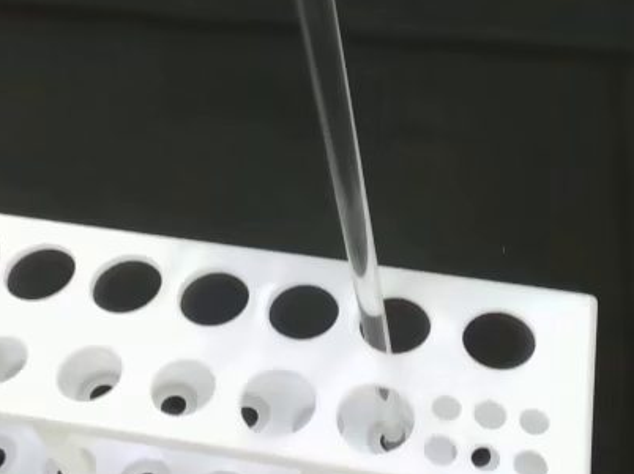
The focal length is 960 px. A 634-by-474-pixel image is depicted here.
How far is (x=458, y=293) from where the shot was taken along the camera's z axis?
0.294 meters

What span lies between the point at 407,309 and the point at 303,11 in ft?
0.411

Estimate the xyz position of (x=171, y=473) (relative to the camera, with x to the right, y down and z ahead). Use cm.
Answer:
(-5.3, 8.6, 35.3)

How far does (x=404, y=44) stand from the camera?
1.613ft

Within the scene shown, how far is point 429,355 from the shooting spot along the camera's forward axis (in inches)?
11.07

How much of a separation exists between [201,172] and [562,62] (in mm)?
187

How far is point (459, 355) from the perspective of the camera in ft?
0.921

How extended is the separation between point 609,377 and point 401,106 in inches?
6.62

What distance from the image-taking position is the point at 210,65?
490 millimetres

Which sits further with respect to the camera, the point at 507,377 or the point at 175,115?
the point at 175,115

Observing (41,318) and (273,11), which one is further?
(273,11)

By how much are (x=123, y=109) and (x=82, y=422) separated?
230 millimetres

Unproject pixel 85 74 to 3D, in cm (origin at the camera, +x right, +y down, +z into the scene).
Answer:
(-11.5, -8.1, 48.9)

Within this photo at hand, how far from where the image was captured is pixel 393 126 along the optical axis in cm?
45.8

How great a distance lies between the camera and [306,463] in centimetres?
26.5

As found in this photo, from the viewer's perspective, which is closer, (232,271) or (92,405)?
(92,405)

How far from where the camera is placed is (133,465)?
35.6 centimetres

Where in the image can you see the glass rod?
(336, 134)
